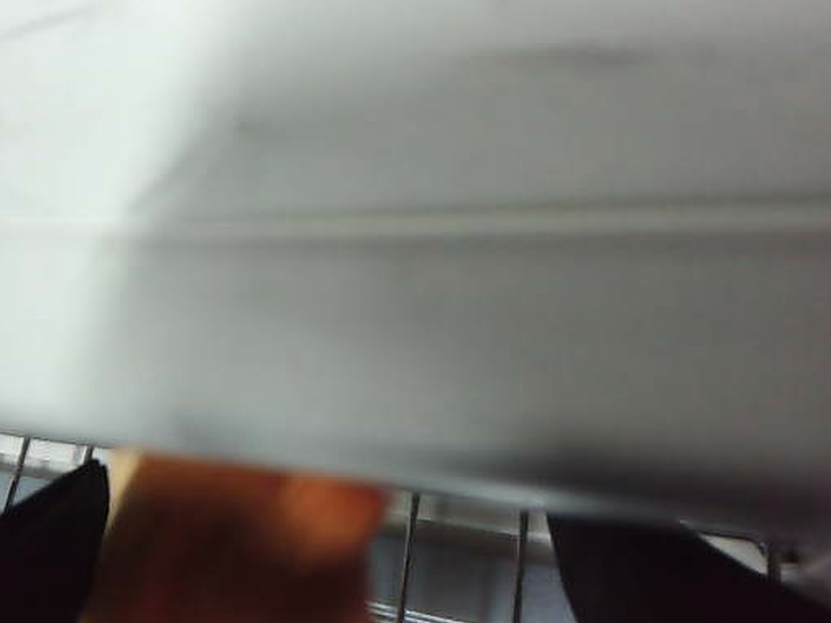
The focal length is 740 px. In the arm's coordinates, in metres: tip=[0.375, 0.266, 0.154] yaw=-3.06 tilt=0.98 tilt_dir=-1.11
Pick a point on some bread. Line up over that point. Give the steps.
Bread: pixel (232, 586)
Spot straight below the gripper: (331, 481)
Gap right in the image ~ -0.014 m
Gap up in the image ~ -0.017 m
Image right, in the arm's axes = (cos(yaw), sin(yaw)) = (cos(-3.06), sin(-3.06)) = (-0.997, -0.082)
Image up, in the arm's axes = (-sin(yaw), cos(yaw)) = (0.082, -0.997)
Move = gap right * image right + gap up * image up = -0.014 * (-0.997, -0.082) + (-0.017) * (0.082, -0.997) = (0.013, 0.018) m
Goal = tip + move = (0.375, 0.266) + (0.013, 0.018) = (0.388, 0.284) m
Distance to move = sqrt(0.013**2 + 0.018**2) = 0.022 m
Lined up already (within 0.02 m)? 0.022 >= 0.02, so no
